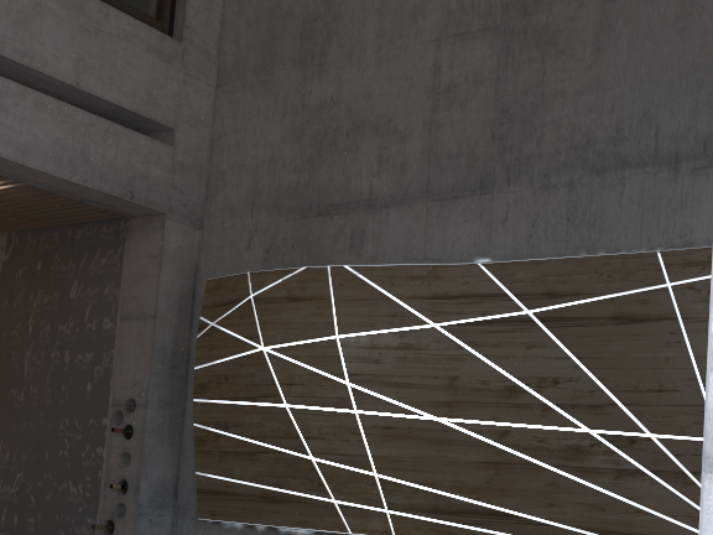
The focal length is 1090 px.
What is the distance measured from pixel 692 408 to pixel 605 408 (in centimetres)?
44

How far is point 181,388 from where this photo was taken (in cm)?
712

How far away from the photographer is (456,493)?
18.4 ft

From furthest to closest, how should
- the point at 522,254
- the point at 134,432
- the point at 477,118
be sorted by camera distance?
the point at 134,432 → the point at 477,118 → the point at 522,254

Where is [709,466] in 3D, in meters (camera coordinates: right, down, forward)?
(0.52, 0.29, 1.54)

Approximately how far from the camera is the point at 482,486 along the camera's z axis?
5.53m

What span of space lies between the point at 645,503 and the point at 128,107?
399cm

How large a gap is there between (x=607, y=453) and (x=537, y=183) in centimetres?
151

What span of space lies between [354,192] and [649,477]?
2554 mm

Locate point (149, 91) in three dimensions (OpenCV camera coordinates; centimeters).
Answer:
(-130, -109, 712)

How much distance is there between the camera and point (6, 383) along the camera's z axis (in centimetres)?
783

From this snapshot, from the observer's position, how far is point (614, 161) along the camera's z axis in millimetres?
5587

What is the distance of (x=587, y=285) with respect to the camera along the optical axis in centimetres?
549

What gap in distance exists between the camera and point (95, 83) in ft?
22.3

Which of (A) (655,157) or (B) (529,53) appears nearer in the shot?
(A) (655,157)

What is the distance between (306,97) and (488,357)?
227 cm

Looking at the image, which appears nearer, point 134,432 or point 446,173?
point 446,173

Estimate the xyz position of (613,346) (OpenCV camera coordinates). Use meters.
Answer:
(1.28, 0.39, 5.33)

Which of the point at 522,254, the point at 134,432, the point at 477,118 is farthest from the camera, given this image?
the point at 134,432

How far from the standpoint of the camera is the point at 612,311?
5.37 meters

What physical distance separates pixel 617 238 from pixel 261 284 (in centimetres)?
217

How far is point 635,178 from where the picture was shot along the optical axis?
5494 mm

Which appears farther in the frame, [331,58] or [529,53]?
[331,58]
